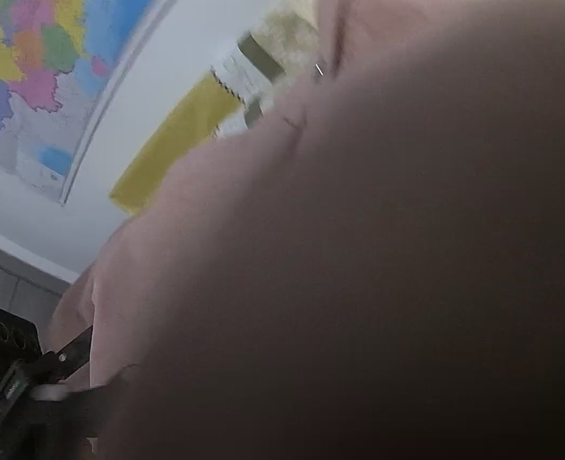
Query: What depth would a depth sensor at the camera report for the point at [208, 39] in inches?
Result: ~12.5 inches
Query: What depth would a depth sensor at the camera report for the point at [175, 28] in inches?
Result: ~12.2 inches
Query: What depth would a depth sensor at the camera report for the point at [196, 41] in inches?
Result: ~12.7 inches
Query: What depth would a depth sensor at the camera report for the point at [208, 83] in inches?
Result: ~13.7 inches
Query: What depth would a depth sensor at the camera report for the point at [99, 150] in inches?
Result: ~20.3 inches
